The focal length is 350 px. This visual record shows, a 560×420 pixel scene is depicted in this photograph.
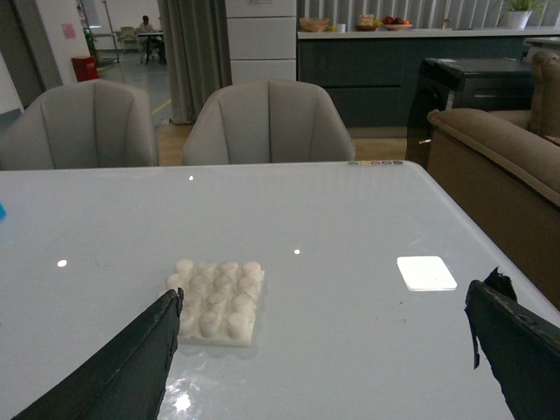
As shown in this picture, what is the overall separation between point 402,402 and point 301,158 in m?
0.789

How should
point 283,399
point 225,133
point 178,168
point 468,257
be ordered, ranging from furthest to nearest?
1. point 225,133
2. point 178,168
3. point 468,257
4. point 283,399

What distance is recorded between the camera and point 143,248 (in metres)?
0.576

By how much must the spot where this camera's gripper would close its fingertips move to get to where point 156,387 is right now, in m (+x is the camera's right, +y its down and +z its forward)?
(-0.038, 0.020, -0.016)

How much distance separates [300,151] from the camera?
3.420 feet

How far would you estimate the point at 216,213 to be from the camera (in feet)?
2.231

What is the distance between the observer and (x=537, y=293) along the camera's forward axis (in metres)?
0.467

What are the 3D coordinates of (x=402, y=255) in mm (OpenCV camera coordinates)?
(194, 65, 555)

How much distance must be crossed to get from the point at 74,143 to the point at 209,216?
66.6 cm

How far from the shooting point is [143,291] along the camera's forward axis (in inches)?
18.94

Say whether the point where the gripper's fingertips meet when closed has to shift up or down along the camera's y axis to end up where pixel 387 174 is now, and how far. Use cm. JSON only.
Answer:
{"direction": "up", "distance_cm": 11.6}

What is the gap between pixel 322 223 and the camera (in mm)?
642

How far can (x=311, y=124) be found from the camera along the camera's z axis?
1020 mm

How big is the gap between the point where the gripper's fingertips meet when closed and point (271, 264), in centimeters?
44.2

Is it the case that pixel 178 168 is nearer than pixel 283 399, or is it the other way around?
pixel 283 399

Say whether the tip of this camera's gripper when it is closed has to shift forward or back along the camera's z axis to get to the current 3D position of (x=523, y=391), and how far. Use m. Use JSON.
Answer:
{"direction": "back", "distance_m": 0.021}

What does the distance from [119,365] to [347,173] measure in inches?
31.16

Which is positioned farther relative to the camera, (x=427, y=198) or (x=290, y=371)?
(x=427, y=198)

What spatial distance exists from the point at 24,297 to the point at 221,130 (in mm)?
671

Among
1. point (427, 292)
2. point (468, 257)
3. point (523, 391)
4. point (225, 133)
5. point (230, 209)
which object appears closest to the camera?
point (523, 391)

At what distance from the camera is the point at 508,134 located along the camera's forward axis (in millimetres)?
1220

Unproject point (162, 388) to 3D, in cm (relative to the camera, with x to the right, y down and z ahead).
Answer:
(-3.0, 4.4, 8.8)

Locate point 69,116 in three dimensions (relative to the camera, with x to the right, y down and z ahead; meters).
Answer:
(-0.636, -0.293, 1.039)

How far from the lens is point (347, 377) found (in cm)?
37.1

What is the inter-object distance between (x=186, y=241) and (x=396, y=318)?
35.4cm

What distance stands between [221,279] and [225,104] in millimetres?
677

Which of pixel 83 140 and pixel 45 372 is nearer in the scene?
pixel 45 372
